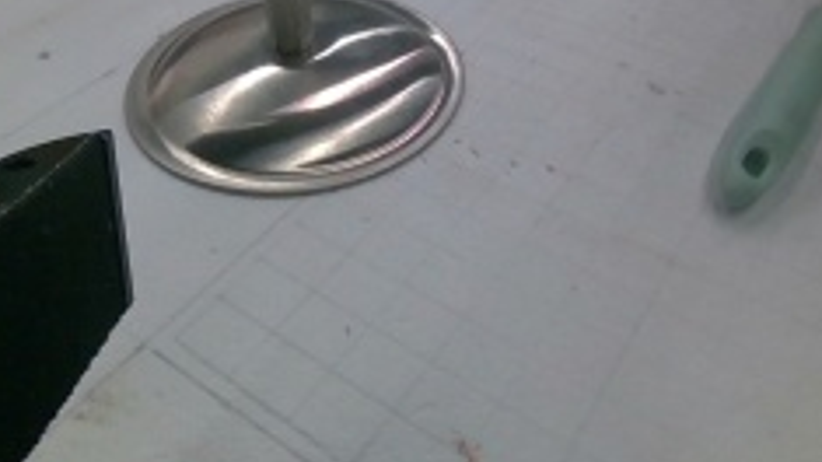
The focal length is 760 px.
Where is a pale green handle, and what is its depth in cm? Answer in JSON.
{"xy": [771, 124], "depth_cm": 28.3}
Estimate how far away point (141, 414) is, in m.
0.220
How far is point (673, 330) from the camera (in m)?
0.241
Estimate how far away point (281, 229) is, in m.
0.275
